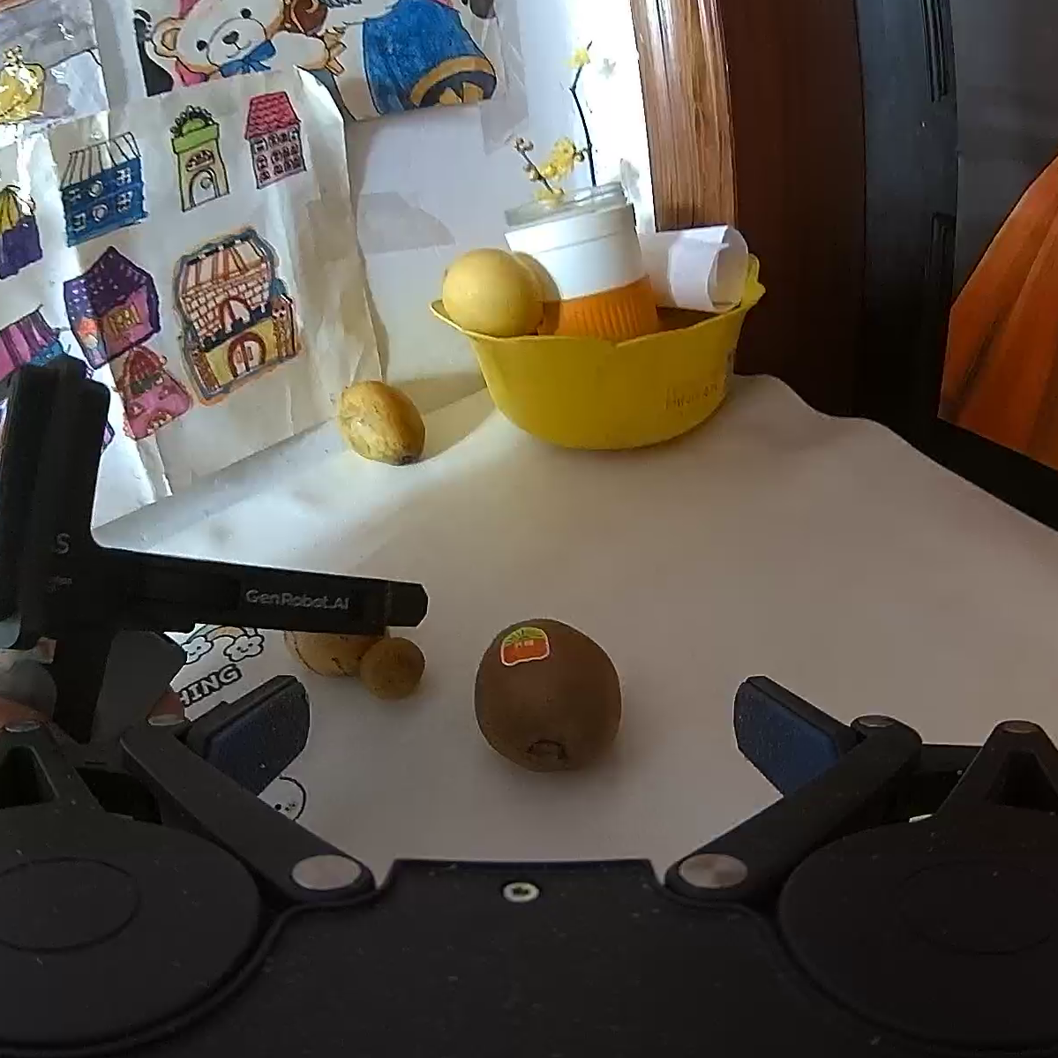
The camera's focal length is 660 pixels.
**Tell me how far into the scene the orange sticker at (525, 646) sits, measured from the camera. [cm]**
Approx. 24.6 cm.

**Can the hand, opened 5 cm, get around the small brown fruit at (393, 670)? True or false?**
True.

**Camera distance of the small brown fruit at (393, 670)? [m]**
Approx. 0.285 m.

